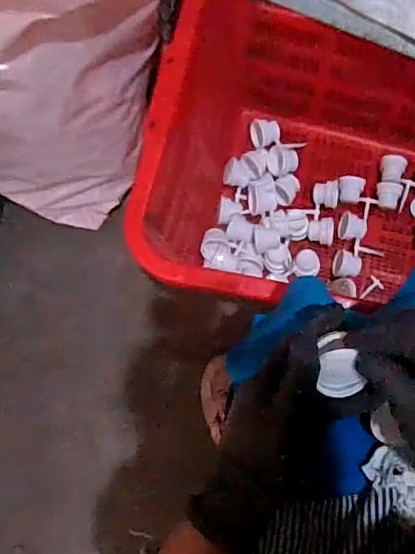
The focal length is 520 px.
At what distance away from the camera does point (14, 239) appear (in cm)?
94.5

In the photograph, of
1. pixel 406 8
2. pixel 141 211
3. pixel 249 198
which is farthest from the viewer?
pixel 249 198

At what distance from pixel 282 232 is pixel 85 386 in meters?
0.461

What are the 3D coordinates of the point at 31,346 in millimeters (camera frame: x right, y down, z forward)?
(-305, 134, 971)

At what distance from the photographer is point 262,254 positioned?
879mm

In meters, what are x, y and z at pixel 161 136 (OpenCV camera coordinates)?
(-0.049, -0.164, 0.691)

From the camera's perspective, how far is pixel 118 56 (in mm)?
769

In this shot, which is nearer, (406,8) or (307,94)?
(406,8)

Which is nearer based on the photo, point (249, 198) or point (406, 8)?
point (406, 8)

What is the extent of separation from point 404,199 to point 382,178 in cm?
5.2

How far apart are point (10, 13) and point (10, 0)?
16 mm

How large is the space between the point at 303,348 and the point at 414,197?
2.206 ft

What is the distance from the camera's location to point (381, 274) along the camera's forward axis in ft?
2.888

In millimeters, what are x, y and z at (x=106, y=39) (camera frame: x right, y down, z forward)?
(-116, -285, 733)

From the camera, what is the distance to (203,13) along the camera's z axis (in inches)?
28.74

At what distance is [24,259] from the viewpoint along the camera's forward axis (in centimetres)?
95.2

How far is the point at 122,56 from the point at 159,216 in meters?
0.228

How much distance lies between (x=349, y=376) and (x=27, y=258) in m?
0.729

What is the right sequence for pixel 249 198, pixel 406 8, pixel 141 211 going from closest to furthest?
pixel 141 211
pixel 406 8
pixel 249 198

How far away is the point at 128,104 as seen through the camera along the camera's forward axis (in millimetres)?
842

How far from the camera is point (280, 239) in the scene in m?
0.881

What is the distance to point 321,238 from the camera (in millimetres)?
903
